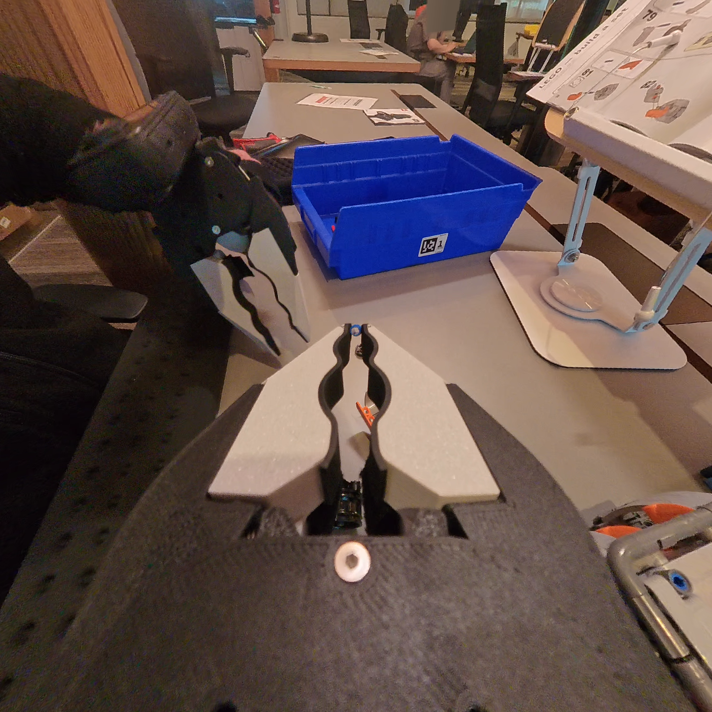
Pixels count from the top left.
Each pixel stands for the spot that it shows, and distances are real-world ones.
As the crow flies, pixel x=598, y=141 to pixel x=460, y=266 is 0.188 m.
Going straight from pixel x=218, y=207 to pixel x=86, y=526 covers 0.233 m.
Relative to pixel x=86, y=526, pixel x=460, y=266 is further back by 0.243 m.
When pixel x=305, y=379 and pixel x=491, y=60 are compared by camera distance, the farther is pixel x=491, y=60.
